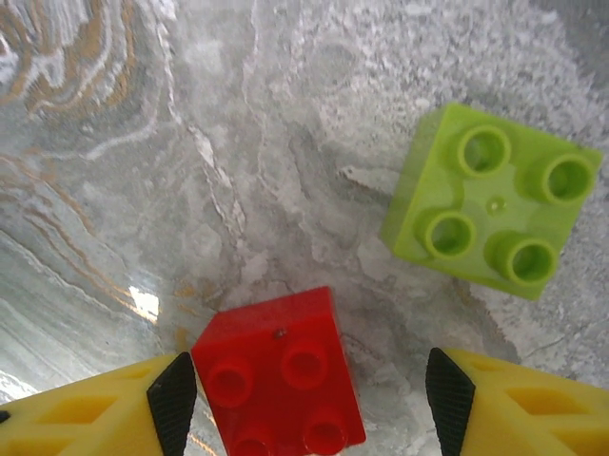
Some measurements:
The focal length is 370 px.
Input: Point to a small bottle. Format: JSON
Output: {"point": null}
